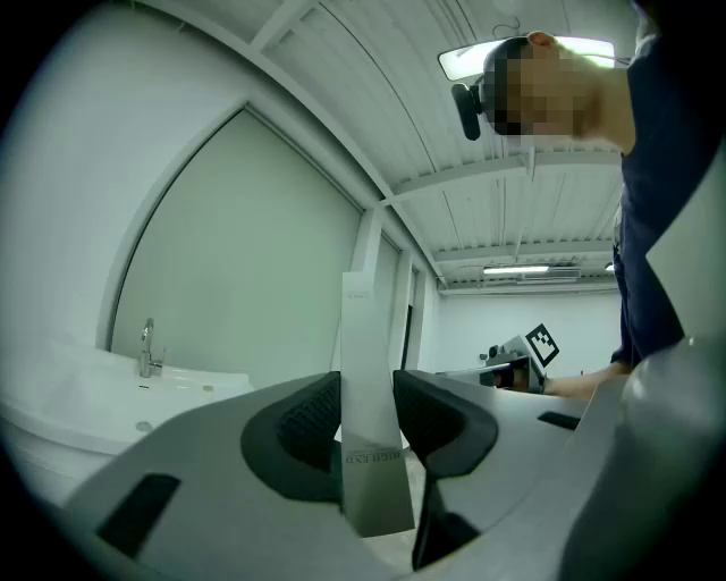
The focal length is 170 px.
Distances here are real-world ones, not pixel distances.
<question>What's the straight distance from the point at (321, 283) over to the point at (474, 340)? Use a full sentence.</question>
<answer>The distance from the point at (321, 283) to the point at (474, 340) is 3942 millimeters.</answer>
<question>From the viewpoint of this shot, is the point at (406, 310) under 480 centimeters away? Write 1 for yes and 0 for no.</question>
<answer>1</answer>
